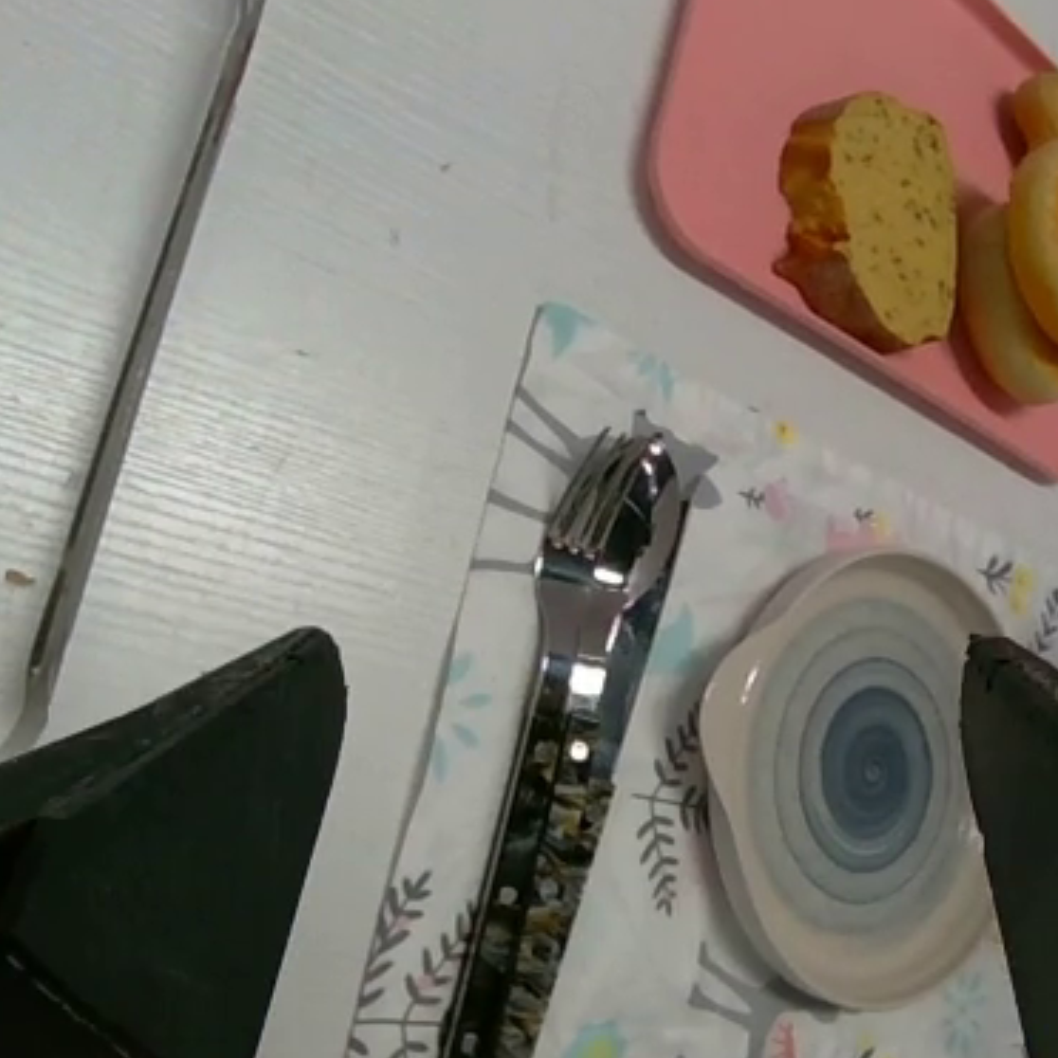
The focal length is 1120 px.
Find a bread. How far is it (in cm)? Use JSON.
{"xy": [863, 169], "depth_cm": 47.0}
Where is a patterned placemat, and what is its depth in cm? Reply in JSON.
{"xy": [666, 1013], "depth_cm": 40.0}
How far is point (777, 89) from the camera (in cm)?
47.6
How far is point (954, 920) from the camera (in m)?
0.490
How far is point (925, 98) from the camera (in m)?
0.539
